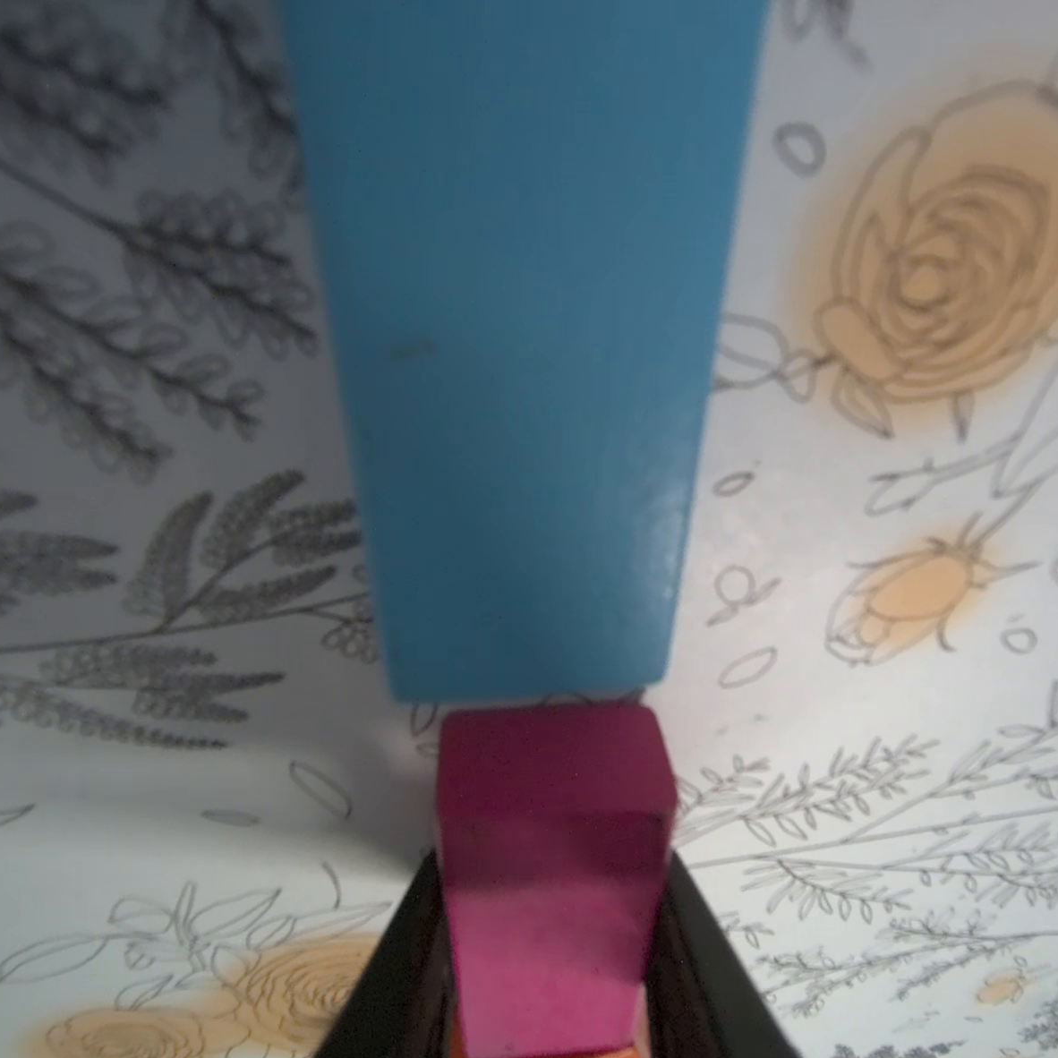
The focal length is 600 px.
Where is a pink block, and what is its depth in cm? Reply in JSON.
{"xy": [530, 964], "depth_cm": 8.3}
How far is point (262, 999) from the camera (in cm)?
11.0
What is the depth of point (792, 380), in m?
0.061
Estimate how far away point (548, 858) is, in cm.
7.2
